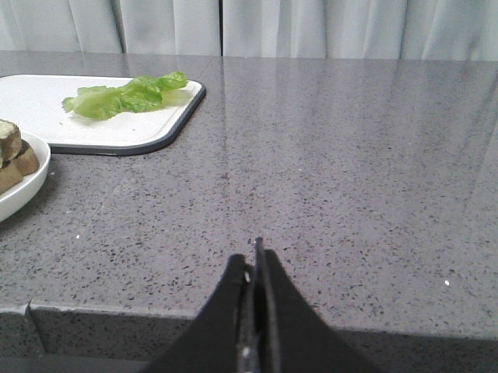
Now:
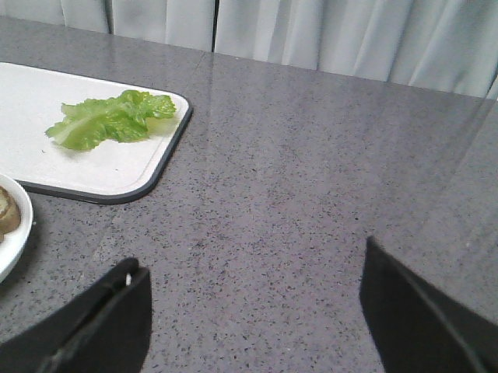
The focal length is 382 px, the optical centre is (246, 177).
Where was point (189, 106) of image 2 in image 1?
[202, 87]
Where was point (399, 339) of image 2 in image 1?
on the gripper
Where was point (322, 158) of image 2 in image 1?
[343, 111]
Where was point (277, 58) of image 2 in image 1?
[285, 53]
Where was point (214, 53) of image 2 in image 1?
[223, 56]
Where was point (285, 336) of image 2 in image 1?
[327, 237]
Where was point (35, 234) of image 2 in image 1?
[53, 180]
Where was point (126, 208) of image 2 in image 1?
[145, 157]
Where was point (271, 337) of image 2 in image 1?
[312, 238]
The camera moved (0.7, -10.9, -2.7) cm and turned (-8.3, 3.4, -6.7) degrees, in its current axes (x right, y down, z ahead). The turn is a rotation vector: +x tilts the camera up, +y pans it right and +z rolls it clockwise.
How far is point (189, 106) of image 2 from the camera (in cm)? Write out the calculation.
Match in image 1: (202, 87)
Lens distortion: small
With the camera's turn undone = (202, 87) rotated by (8.3, -3.4, 6.7) degrees = (191, 19)
Shift in y = 19 - 106 = -87 px
Pixels from centre = 19 - 177 = -158 px
Depth = (focal length · move down - pixels from centre · move ahead) / shift = (382 · (-10.9) - (-158) · (-2.7)) / (-87) = (-4163.8 - 426.6) / (-87) = -4590.4 / (-87) = 52.8 cm
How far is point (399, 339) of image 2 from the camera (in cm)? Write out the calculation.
Match in image 1: it moves with the camera, so can't triangulate
Depth by eye ≈ 9.1 cm
